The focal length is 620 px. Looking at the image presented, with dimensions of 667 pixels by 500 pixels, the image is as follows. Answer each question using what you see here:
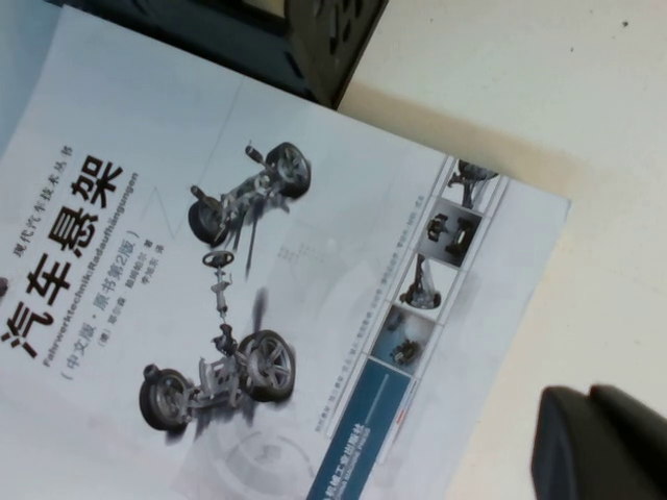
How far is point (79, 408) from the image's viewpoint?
0.300 m

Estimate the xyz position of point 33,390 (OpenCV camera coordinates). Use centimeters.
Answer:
(-14.0, 6.4, 30.4)

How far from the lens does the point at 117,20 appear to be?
1.032 ft

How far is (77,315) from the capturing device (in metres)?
0.304

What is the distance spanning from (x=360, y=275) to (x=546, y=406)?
0.175m

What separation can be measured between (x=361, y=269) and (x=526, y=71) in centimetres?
13.1

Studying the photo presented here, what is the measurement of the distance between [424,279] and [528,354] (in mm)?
64

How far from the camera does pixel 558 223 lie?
10.62 inches

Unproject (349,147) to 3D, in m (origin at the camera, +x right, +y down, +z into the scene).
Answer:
(0.012, -0.052, 0.292)

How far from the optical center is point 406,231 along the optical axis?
0.926 ft

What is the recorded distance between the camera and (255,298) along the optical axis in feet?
0.958

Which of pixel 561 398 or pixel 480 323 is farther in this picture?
pixel 480 323

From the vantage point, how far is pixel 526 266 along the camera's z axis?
27.1 cm

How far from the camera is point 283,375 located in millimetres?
285

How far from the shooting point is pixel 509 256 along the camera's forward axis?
27.3cm

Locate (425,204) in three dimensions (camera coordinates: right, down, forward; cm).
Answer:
(4.5, -2.4, 28.2)

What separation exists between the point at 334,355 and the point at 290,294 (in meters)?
0.035

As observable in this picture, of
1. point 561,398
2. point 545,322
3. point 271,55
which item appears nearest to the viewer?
point 561,398

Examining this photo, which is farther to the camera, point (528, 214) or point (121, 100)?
point (121, 100)

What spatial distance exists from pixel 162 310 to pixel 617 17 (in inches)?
10.33

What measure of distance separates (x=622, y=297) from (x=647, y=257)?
0.022 m

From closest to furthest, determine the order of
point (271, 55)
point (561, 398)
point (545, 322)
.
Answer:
point (561, 398) < point (271, 55) < point (545, 322)

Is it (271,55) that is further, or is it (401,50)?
(401,50)
